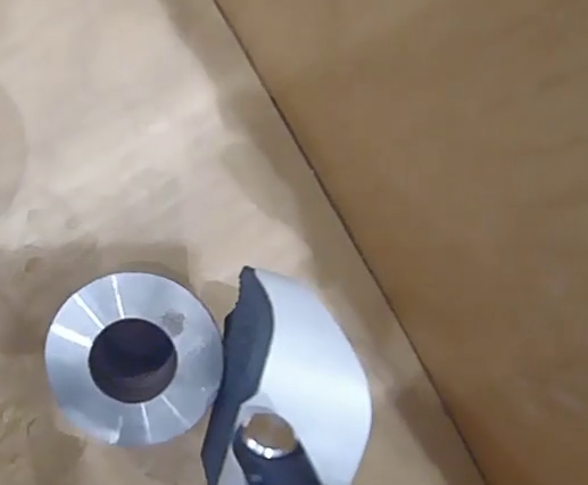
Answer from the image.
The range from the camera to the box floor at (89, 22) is 148 mm.
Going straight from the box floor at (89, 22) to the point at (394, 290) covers 112 mm.
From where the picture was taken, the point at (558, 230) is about 88 mm away.
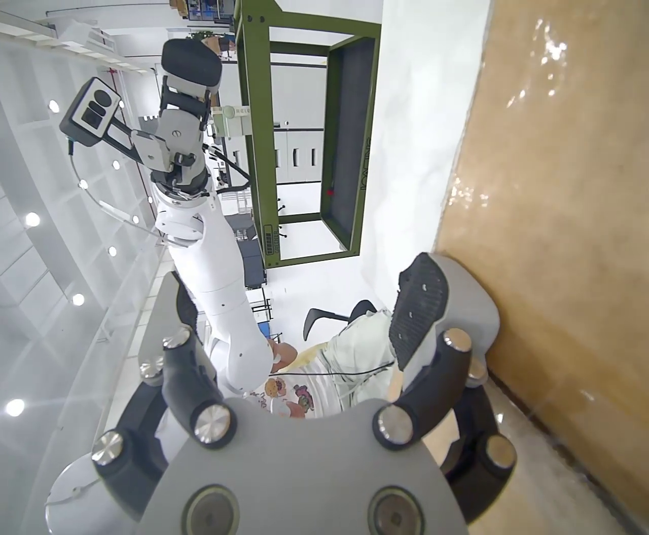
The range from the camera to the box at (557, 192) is 52 mm.
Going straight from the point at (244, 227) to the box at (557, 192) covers 5725 mm.
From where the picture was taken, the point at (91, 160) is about 4669 mm away.
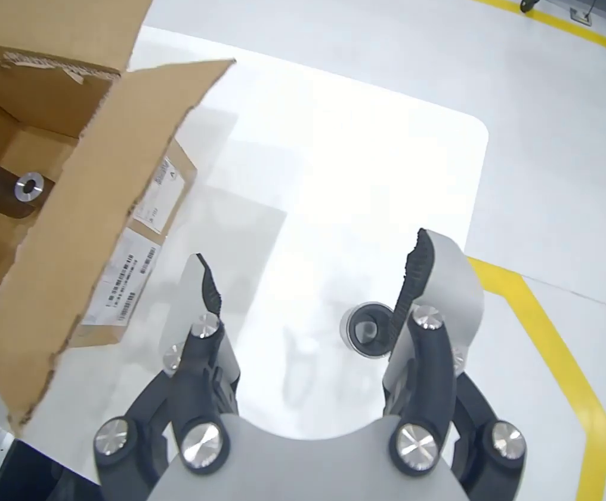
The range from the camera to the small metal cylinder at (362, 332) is 266 mm.
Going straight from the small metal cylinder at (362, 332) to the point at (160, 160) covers 213 mm.
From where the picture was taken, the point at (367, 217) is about 359 mm away.
